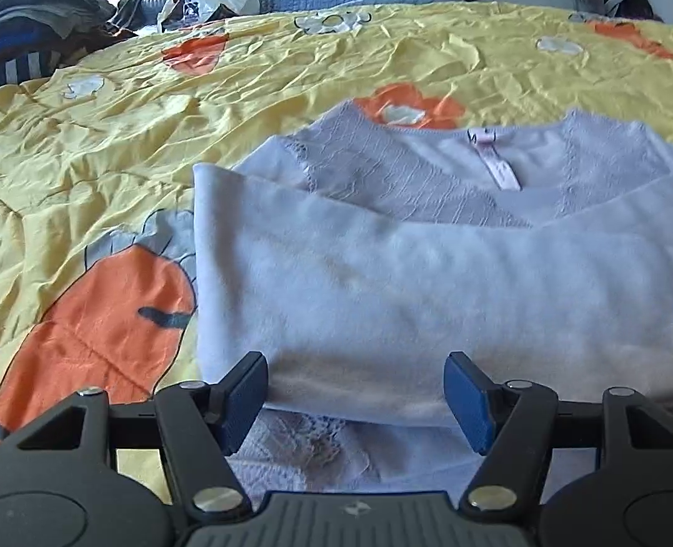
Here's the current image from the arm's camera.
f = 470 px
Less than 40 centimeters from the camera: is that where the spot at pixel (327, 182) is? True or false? True.
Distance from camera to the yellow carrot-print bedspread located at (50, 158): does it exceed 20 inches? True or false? False.
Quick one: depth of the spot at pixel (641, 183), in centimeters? Approximately 24.7 centimeters.
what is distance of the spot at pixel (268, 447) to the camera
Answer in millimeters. Roughly 149 millimeters from the viewpoint.
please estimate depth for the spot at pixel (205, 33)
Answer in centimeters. The spot at pixel (205, 33) sits about 57.0 centimeters away.
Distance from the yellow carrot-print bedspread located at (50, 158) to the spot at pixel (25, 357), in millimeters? Estimated: 212 millimeters.
